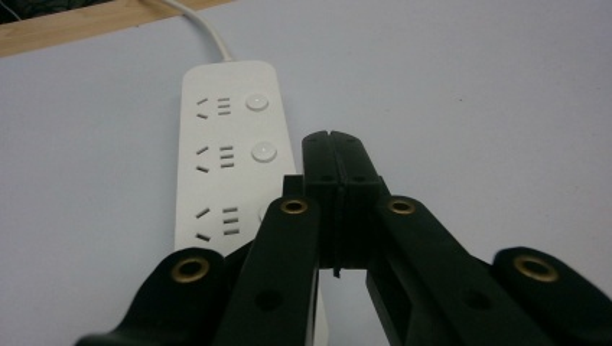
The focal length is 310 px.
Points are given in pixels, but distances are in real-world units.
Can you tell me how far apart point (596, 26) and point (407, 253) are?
447 mm

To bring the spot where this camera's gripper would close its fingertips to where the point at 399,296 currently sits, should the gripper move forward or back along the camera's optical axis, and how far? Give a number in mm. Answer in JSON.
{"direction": "back", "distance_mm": 41}

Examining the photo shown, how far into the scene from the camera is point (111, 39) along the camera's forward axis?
296 millimetres

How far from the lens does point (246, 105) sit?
0.209m

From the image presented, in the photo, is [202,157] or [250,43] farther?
[250,43]

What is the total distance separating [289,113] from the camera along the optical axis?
0.254 metres

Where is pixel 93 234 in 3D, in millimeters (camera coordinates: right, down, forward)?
(-129, 37, 188)

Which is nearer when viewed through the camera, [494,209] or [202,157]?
[202,157]

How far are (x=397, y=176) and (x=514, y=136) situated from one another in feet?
0.358

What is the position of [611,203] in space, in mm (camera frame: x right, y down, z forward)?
(210, 21, 214)

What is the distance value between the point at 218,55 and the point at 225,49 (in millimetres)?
26

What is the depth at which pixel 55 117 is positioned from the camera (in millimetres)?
240

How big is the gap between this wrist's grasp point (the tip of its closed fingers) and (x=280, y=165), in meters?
0.076

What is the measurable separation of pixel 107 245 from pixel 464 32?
373mm

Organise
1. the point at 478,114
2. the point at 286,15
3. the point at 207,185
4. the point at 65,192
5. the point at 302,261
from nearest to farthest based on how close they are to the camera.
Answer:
the point at 302,261
the point at 207,185
the point at 65,192
the point at 478,114
the point at 286,15

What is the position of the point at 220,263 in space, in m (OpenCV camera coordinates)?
(-0.017, 0.018, 0.062)

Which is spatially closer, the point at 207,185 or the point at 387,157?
the point at 207,185

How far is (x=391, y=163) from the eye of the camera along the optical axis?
0.229 meters

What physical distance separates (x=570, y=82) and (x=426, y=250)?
330 mm

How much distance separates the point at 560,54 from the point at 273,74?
0.971 feet

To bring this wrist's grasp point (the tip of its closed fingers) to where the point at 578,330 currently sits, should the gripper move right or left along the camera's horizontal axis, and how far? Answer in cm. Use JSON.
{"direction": "right", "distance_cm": 3.2}

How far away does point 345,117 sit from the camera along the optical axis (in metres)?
0.254

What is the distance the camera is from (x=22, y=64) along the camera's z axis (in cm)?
27.2

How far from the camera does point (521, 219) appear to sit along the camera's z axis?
20.6 cm

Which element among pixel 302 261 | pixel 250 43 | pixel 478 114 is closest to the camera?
pixel 302 261

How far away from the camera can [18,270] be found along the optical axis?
0.577 ft

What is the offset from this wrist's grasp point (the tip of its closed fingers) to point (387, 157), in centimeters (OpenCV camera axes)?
(5.0, -1.3, 12.0)
